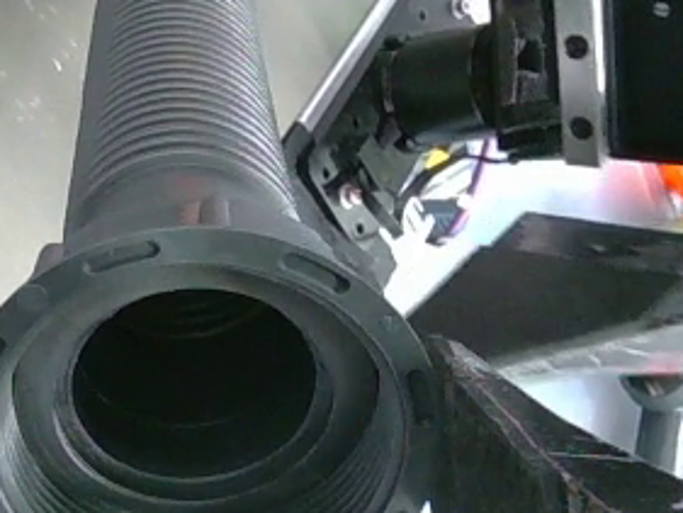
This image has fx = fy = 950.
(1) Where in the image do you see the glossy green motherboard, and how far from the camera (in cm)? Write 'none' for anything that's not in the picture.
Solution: none
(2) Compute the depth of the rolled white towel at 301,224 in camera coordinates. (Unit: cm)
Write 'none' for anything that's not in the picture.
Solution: none
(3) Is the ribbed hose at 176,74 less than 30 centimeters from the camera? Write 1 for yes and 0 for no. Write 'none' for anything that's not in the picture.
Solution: 1
